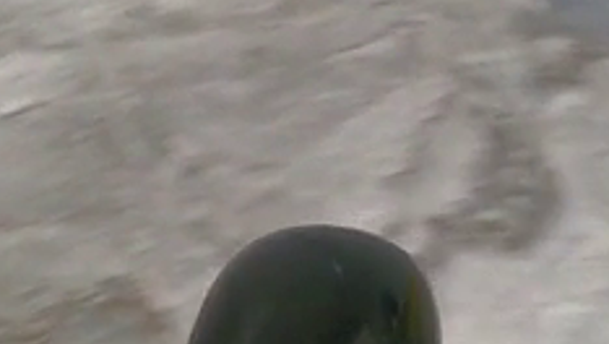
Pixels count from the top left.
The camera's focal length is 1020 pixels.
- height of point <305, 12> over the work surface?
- 0 millimetres
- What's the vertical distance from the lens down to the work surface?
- 275 millimetres
